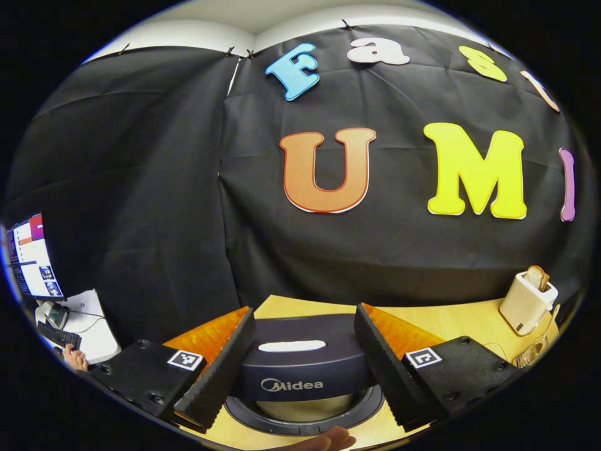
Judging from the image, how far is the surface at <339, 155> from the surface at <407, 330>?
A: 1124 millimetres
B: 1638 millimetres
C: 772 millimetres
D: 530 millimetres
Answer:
D
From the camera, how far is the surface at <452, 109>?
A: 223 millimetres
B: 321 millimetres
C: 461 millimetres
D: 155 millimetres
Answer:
B
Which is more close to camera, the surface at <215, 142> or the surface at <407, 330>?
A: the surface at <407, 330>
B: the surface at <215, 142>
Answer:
A
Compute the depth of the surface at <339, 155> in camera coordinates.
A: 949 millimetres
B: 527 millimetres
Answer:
B
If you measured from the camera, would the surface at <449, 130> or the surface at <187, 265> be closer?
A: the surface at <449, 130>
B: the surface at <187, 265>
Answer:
A
